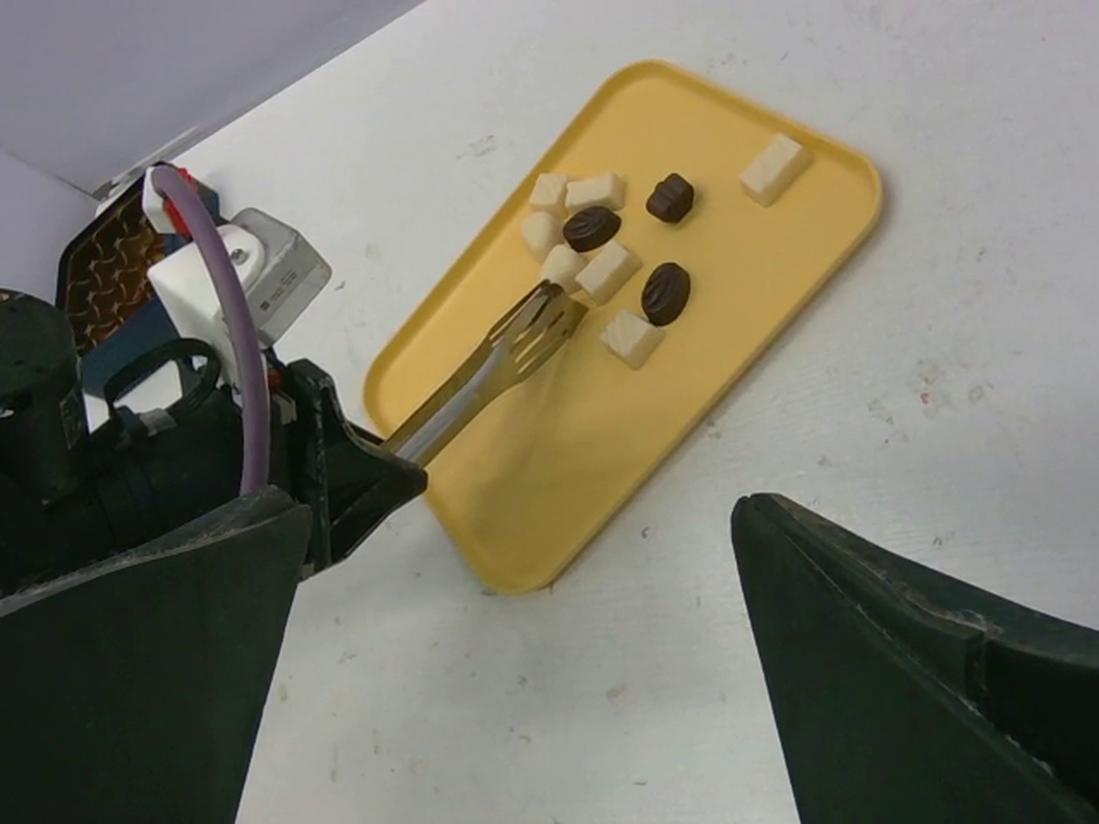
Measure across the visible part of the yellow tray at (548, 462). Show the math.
Actual size ≈ 31.0 cm
Opposite edges: (430, 501), (776, 113)
Size in pixels = √((776 − 430)² + (501 − 113)²) = 520 px
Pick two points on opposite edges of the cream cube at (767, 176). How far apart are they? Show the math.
Actual size ≈ 3.7 cm
Opposite edges: (749, 197), (798, 143)
Size in pixels = √((798 − 749)² + (197 − 143)²) = 73 px
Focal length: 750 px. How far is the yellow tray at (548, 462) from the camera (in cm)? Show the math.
Distance from the camera = focal length × actual size ÷ size in pixels = 750 × 31.0 ÷ 520 = 44.7 cm
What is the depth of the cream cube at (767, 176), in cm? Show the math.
Distance from the camera = focal length × actual size ÷ size in pixels = 750 × 3.7 ÷ 73 = 38.0 cm
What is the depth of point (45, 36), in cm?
76.5
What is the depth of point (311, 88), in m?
0.738
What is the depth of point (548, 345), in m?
0.443
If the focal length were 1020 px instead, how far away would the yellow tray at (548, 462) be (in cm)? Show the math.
Distance from the camera = focal length × actual size ÷ size in pixels = 1020 × 31.0 ÷ 520 = 60.8 cm
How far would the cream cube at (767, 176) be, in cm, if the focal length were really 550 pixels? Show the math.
Distance from the camera = focal length × actual size ÷ size in pixels = 550 × 3.7 ÷ 73 = 27.9 cm
